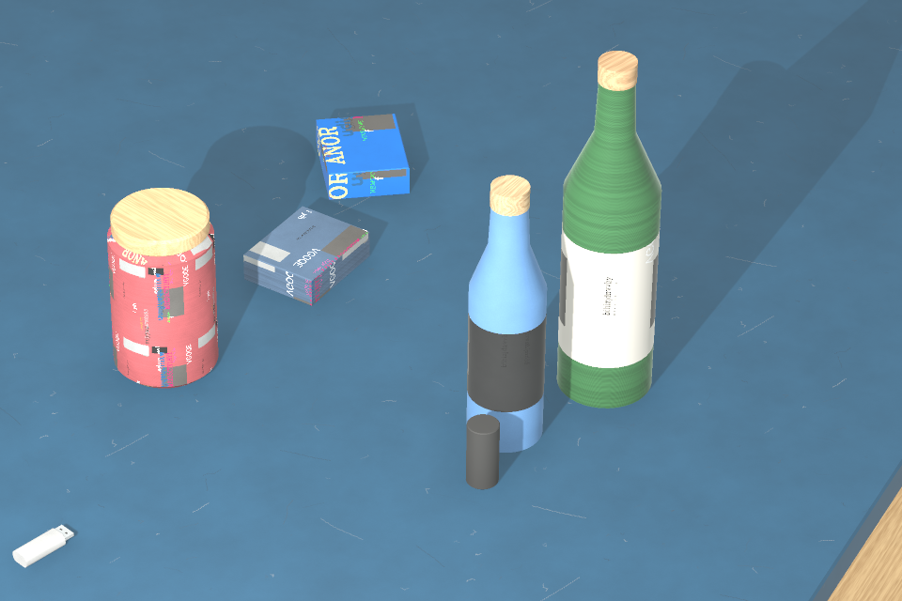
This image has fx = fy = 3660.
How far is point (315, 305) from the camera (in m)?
3.011
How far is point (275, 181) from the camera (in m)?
3.158
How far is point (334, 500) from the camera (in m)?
2.805
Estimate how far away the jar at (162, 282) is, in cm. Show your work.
Real size ≈ 16.0 cm
Edges: (159, 188), (166, 387)
Size in the image = √((166 − 159)² + (387 − 188)²) = 199 px
Depth = focal length × real size / size in the image = 3660 × 16.0 / 199 = 294.3 cm
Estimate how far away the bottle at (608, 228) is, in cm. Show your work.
Real size ≈ 7.5 cm
Edges: (561, 227), (659, 231)
Size in the image = √((659 − 561)² + (231 − 227)²) = 98 px
Depth = focal length × real size / size in the image = 3660 × 7.5 / 98 = 280.1 cm
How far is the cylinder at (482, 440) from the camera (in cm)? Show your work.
Real size ≈ 5.9 cm
Edges: (482, 414), (482, 488)
Size in the image = 488 − 414 = 74 px
Depth = focal length × real size / size in the image = 3660 × 5.9 / 74 = 291.8 cm
